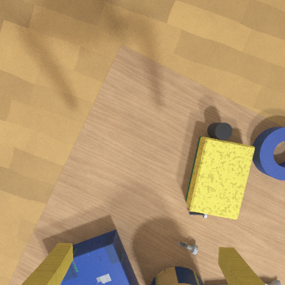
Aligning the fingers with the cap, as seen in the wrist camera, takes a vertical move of 7 cm up.
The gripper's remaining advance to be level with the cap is 12 cm.
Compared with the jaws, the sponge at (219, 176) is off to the right.
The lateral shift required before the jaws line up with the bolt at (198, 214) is 7 cm right.
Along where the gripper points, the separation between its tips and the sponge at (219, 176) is 12 cm.
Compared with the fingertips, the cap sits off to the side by 8 cm right.
